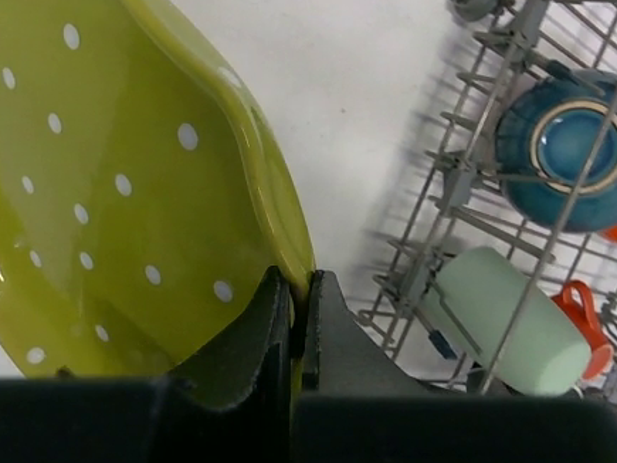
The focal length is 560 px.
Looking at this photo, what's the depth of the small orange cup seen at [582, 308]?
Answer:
45.2 cm
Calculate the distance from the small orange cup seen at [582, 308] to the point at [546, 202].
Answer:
13.1 cm
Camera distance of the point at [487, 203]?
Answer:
48.8 cm
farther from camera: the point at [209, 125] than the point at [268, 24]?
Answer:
Nope
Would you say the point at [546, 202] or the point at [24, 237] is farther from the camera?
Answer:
The point at [546, 202]
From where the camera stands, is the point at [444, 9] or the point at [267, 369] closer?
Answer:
The point at [267, 369]
